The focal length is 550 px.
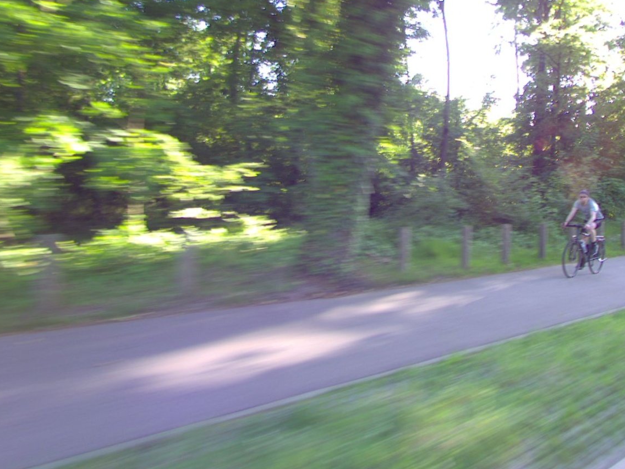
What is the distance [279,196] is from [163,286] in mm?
7355

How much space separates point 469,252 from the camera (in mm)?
10507

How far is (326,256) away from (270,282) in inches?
36.5

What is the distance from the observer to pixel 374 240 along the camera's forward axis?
453 inches

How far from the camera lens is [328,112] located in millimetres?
7909

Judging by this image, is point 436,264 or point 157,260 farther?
point 436,264

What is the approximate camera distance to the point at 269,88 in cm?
1715

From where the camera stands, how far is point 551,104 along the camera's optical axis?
104 ft

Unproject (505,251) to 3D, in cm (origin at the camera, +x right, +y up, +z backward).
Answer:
(410, -34, -1146)

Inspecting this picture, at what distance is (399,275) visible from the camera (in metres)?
8.92

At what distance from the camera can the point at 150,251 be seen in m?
8.31

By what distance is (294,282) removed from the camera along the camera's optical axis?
7833 millimetres

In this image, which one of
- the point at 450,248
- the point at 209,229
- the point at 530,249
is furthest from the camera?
the point at 530,249

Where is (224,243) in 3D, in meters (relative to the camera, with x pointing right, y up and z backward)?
(-1.44, -0.14, -9.11)

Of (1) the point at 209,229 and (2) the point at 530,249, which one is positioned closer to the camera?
(1) the point at 209,229

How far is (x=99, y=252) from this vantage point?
7960mm

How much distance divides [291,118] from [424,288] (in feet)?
12.7

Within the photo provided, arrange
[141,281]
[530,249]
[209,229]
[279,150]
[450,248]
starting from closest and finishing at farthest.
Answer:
[141,281] < [209,229] < [450,248] < [530,249] < [279,150]

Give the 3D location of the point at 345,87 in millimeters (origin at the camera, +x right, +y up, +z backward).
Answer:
(479, 2022, -7723)

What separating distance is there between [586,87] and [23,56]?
100 feet

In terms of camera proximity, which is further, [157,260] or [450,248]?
[450,248]

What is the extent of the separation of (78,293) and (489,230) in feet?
38.8

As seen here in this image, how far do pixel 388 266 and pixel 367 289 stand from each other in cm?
112
